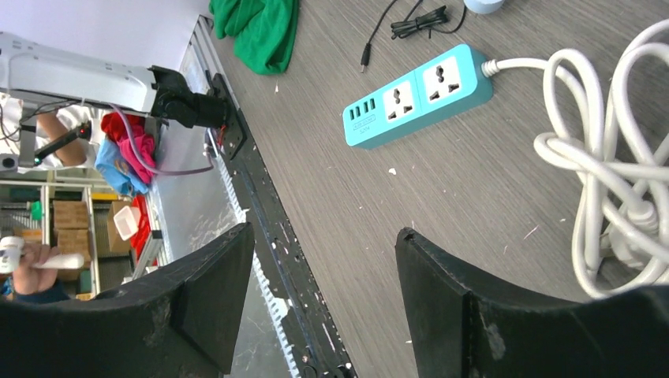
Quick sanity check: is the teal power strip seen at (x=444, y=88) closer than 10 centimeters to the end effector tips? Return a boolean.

False

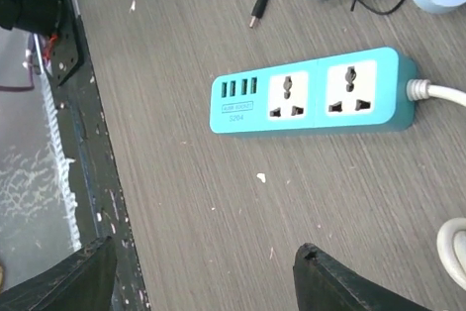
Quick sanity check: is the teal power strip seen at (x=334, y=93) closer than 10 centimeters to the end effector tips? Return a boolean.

False

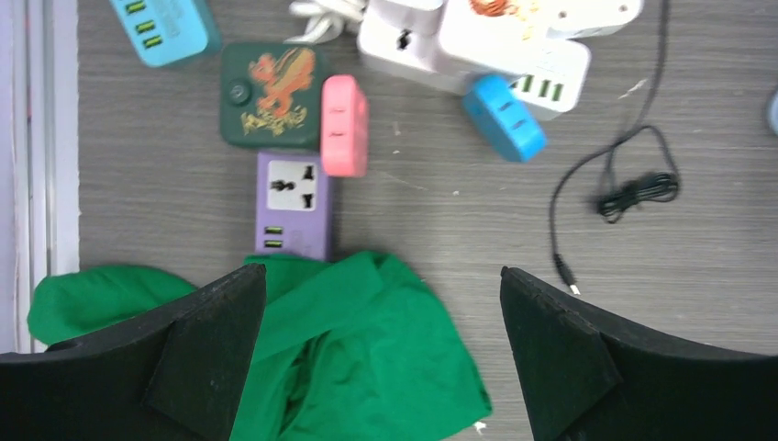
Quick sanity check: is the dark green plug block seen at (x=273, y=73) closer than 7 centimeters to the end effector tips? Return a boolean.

False

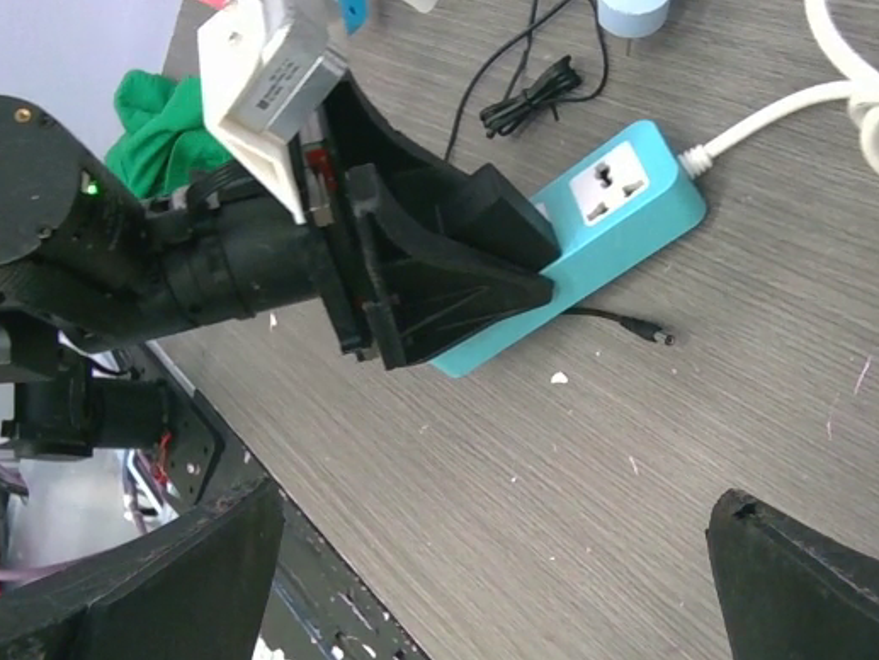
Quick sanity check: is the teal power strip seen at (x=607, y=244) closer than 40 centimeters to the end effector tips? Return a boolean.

True

